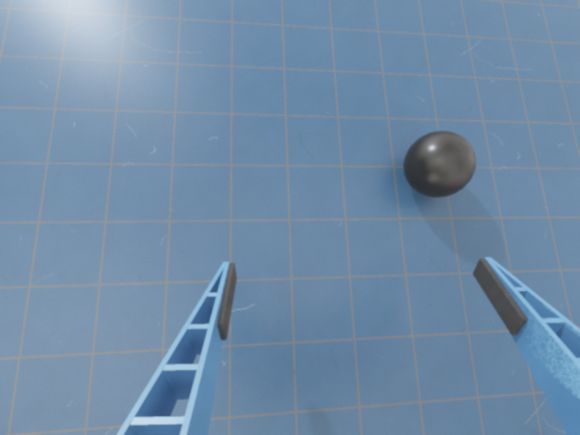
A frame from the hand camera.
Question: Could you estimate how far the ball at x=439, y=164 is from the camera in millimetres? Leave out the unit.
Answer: 173

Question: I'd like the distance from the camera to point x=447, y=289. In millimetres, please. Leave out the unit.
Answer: 195

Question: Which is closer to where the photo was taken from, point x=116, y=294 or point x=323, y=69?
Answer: point x=116, y=294

